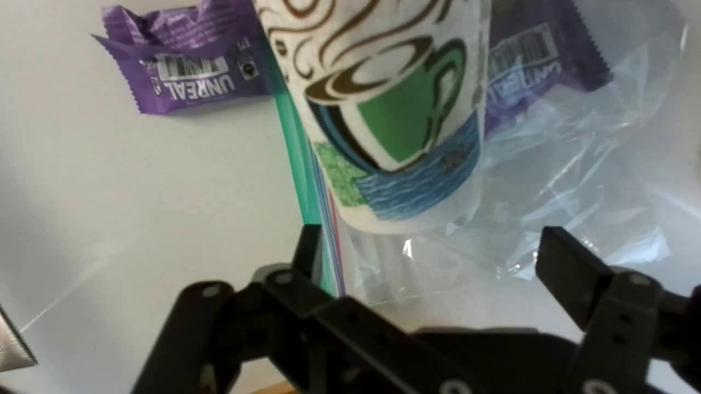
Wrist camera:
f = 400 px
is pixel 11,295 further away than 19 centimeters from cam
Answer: Yep.
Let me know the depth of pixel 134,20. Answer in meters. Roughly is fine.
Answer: 0.17 meters.
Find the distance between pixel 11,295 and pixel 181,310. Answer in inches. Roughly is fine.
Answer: 9 inches.
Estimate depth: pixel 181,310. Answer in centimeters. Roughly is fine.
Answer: 10 centimeters.
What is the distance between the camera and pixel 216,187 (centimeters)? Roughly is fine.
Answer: 21 centimeters.
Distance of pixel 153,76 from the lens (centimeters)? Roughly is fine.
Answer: 18 centimeters.
